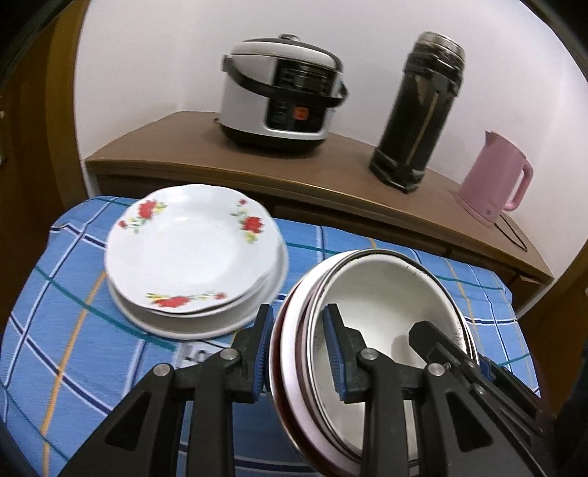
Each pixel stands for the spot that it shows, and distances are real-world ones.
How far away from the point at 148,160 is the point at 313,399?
36.8cm

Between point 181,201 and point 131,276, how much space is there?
12.2 centimetres

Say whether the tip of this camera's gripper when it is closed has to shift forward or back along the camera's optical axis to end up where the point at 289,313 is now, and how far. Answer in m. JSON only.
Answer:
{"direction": "back", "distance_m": 0.047}

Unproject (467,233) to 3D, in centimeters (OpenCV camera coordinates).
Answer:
(33.1, -3.8, 34.5)

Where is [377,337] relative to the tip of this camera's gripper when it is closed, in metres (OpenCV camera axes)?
(0.052, 0.019, 0.000)

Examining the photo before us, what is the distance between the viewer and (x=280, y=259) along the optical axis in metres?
0.243

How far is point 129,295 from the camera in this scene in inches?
5.47

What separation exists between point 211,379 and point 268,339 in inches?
1.30

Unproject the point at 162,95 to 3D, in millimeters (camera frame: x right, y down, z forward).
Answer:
(-358, -424, 420)

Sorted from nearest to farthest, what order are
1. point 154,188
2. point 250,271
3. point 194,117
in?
point 250,271 < point 154,188 < point 194,117

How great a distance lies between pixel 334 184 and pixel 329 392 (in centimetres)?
28.3

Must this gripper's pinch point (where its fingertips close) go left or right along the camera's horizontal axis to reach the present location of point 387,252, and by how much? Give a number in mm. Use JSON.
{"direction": "right", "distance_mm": 49}

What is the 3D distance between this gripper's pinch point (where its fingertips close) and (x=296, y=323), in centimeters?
5.2

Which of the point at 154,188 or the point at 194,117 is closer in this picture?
the point at 154,188

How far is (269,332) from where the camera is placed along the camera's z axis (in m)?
0.095

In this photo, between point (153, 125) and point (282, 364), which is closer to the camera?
point (282, 364)

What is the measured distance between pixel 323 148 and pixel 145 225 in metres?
0.379

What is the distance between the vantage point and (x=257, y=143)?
33.1cm

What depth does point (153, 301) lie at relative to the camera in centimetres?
14.5

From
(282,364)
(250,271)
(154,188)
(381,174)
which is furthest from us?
(381,174)

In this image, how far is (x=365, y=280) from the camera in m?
0.119

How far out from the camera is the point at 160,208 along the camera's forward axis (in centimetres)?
23.0

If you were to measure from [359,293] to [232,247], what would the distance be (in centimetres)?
15.6

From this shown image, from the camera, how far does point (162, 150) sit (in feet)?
0.996

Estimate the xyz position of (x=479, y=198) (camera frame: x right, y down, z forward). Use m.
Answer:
(0.451, -0.134, 0.408)

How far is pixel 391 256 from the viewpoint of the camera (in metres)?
0.115
